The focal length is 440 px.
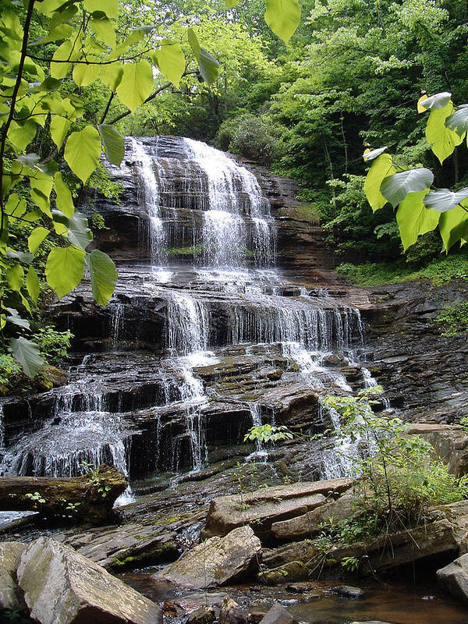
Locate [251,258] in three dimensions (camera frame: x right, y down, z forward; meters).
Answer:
(0.75, -2.29, 18.88)

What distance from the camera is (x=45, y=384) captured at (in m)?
9.05

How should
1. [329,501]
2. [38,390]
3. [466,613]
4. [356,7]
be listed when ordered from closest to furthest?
[466,613], [329,501], [38,390], [356,7]

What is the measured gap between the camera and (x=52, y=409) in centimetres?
867

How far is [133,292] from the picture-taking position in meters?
12.9

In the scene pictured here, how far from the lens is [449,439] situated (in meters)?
5.38

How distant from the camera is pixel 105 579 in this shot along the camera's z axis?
10.0ft

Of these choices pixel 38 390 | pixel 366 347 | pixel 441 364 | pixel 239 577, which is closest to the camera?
pixel 239 577

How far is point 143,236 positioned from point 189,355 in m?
7.48

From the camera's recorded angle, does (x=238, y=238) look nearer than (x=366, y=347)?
No

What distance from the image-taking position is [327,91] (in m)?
20.2

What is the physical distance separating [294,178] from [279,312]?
39.7ft

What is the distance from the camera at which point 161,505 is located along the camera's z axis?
22.0ft

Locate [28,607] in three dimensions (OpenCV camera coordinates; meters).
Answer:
(-1.25, 1.79, 2.68)

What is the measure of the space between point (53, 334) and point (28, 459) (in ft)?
9.46

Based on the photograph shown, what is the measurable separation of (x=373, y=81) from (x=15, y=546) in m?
21.2

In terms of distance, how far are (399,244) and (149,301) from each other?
1135cm

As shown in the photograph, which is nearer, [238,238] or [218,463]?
[218,463]

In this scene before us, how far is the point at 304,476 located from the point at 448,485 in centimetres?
299

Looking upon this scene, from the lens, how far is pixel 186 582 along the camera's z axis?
13.0ft

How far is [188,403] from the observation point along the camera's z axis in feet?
30.4

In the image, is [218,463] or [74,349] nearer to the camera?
[218,463]

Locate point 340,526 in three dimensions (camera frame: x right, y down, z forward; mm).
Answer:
(1025, 2062, 4250)
